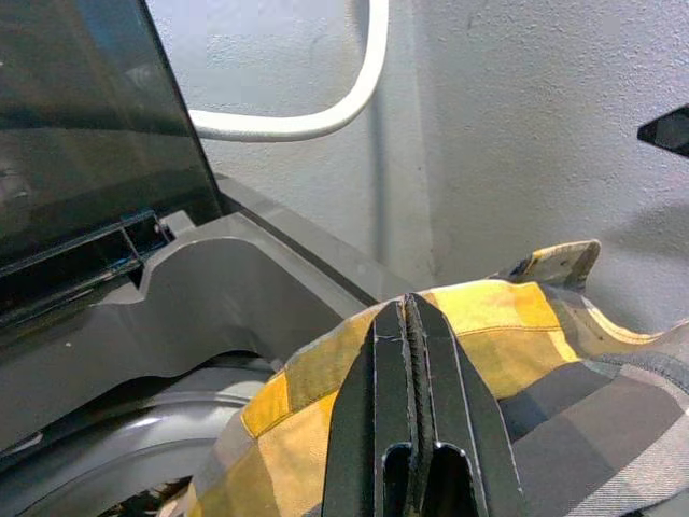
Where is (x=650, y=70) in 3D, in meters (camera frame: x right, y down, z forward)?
(0.286, -0.174, 0.403)

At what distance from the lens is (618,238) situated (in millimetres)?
497

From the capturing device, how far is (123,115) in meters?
0.257

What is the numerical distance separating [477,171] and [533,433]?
0.577 m

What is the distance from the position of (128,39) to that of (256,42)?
22.3cm

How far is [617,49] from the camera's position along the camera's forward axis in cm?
41.8

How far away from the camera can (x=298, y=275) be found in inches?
9.75

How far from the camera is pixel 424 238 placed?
670 millimetres

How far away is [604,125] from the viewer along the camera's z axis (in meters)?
0.457

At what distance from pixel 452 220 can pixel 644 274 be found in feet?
0.899

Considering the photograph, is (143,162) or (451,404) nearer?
(451,404)

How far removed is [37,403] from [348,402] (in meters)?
0.257

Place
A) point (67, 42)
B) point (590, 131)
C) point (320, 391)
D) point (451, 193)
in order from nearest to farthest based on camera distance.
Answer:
1. point (320, 391)
2. point (67, 42)
3. point (590, 131)
4. point (451, 193)

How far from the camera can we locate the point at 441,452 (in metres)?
0.069

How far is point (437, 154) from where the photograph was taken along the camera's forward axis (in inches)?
24.46

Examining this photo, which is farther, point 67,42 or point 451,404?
point 67,42

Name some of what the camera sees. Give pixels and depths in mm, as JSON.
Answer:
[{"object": "cloth", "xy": [507, 354], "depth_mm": 131}]

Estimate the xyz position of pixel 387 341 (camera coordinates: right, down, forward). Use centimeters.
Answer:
(0.9, 1.8, 9.1)
